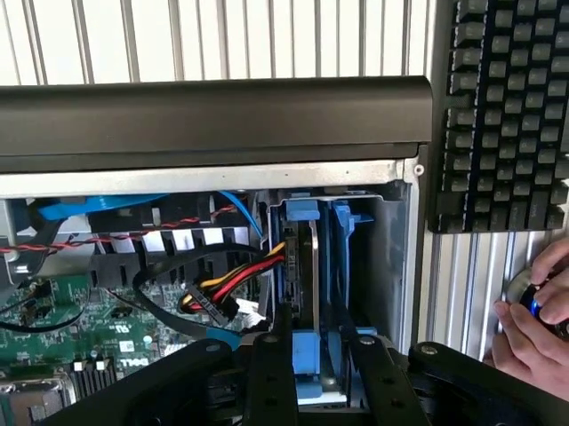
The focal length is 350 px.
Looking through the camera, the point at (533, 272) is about 34.9 centimeters away.
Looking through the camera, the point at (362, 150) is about 15.9 centimeters away.
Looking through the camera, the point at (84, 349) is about 34.1 centimeters away.
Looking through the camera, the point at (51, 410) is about 35.1 centimeters away.
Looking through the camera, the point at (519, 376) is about 34.2 centimeters away.
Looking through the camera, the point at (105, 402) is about 7.5 centimeters away.
